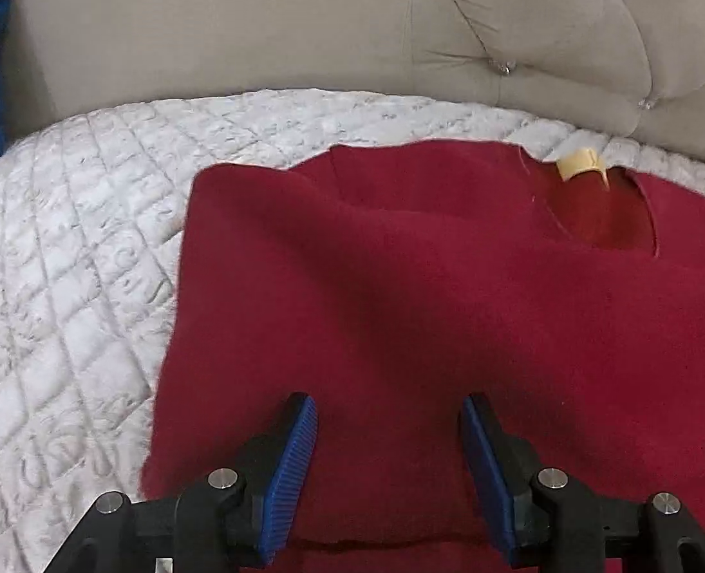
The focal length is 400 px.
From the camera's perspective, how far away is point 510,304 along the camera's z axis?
12.6cm

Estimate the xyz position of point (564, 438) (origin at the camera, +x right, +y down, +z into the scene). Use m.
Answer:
(0.066, 0.048, 0.106)

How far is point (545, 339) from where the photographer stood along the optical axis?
0.391 ft

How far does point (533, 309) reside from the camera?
0.12 m

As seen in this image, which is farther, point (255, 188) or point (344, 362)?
point (255, 188)

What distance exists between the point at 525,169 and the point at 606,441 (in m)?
0.16

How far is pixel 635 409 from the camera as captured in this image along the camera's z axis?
105 mm

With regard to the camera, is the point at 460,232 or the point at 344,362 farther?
the point at 460,232

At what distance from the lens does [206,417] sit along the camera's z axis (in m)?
0.11

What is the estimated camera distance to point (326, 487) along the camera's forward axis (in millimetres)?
104

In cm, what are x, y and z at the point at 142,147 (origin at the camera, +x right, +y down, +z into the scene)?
(-15.5, -10.1, 24.9)

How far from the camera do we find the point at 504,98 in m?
0.30

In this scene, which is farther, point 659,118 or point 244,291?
point 659,118

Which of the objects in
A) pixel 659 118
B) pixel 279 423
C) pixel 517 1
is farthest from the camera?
pixel 659 118

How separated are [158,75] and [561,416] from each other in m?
0.41

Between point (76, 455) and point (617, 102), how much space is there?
0.45 metres

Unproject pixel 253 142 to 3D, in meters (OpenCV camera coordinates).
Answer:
(-0.064, -0.092, 0.237)

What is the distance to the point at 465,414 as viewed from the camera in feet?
0.34

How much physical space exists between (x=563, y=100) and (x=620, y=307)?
10.07 inches

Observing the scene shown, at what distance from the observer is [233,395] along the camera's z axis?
117 mm

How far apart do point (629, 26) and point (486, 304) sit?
300mm

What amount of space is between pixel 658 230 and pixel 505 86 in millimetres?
185

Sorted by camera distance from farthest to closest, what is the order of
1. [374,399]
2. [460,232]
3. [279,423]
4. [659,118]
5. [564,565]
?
[659,118] → [460,232] → [374,399] → [279,423] → [564,565]
